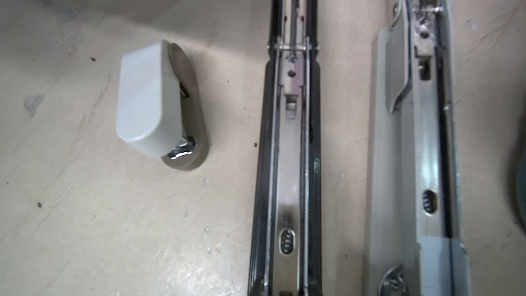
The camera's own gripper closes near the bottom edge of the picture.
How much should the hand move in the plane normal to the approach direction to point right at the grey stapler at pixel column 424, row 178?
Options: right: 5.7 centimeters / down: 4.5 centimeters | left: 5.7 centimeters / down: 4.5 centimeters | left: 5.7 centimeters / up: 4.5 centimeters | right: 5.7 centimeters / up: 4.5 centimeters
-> right: 5.7 centimeters / up: 4.5 centimeters
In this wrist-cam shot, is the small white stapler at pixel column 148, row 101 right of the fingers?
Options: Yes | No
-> No
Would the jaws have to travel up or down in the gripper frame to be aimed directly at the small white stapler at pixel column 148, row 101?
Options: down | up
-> up
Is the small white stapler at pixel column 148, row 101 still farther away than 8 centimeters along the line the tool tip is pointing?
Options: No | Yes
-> No
